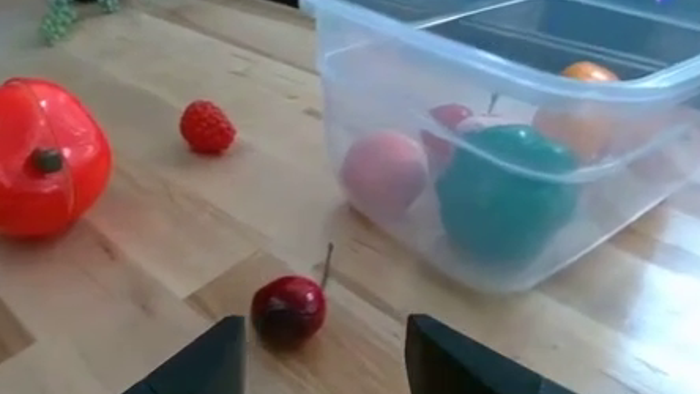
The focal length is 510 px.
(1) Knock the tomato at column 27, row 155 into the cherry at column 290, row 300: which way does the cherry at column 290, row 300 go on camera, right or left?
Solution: Right.
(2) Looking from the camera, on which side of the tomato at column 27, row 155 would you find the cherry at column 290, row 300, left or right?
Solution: Right.
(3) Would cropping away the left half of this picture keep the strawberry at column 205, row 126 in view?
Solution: No.
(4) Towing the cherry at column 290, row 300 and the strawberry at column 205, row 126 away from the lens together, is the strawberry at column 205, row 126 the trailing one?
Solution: No.
